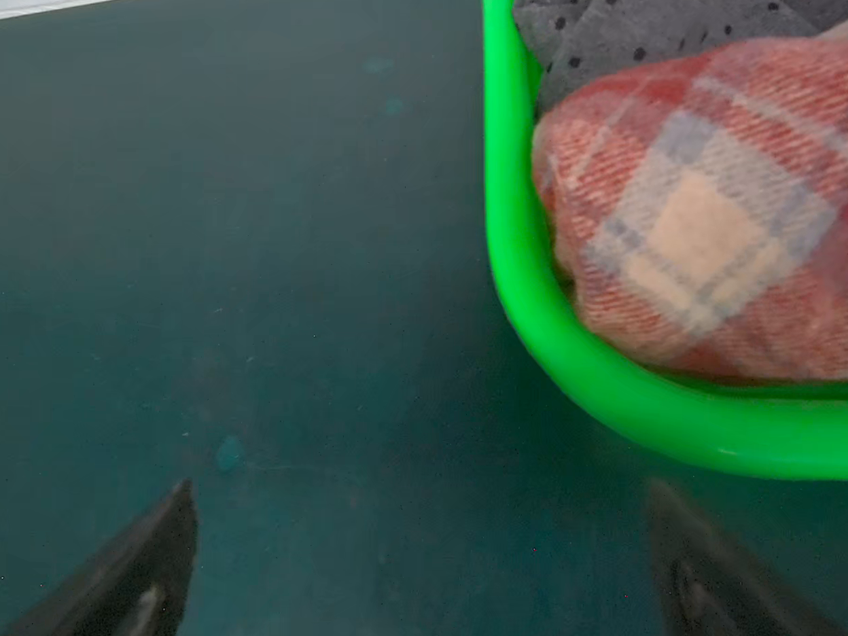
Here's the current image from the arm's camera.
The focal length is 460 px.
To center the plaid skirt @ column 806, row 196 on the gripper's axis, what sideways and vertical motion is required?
0.097 m right, then 0.051 m up
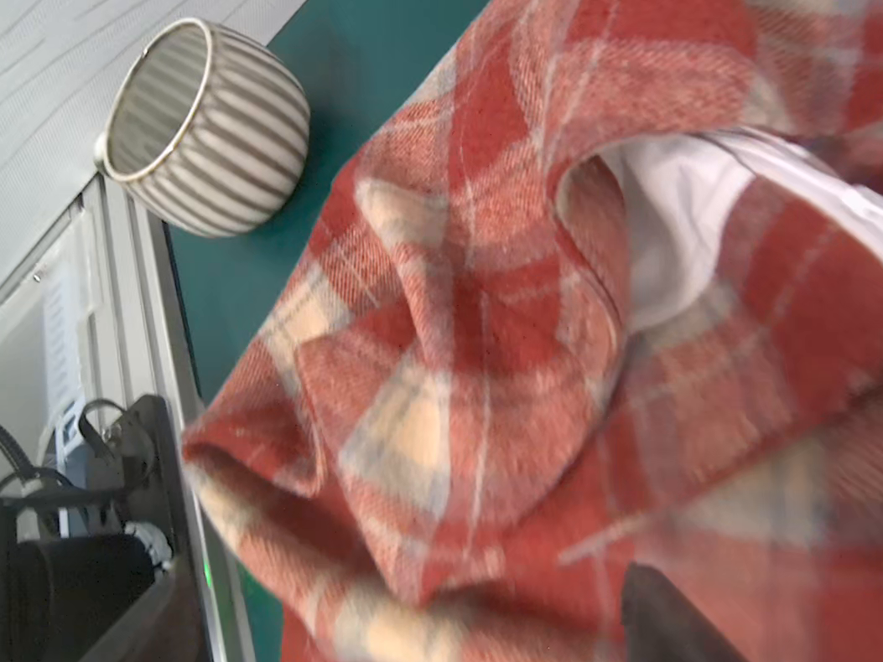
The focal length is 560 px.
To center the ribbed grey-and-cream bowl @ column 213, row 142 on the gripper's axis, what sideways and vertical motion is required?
0.087 m left, then 0.026 m up
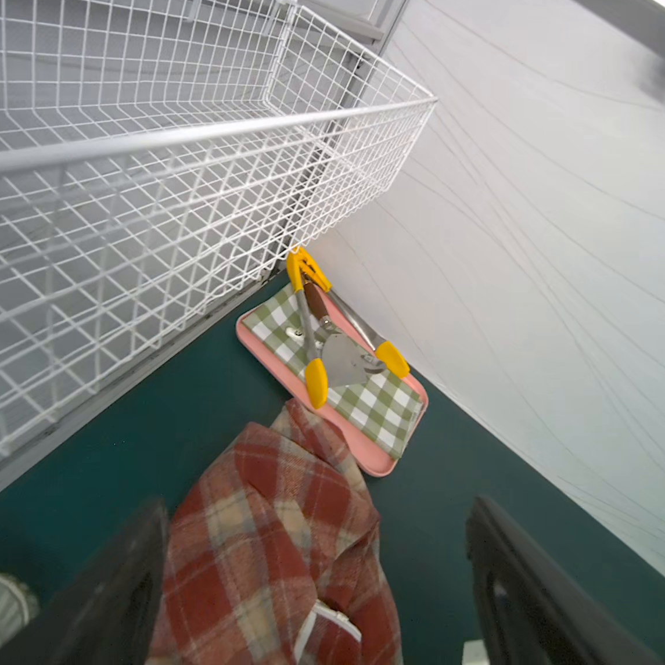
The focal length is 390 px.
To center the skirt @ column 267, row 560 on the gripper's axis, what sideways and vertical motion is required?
0.049 m left, then 0.279 m down
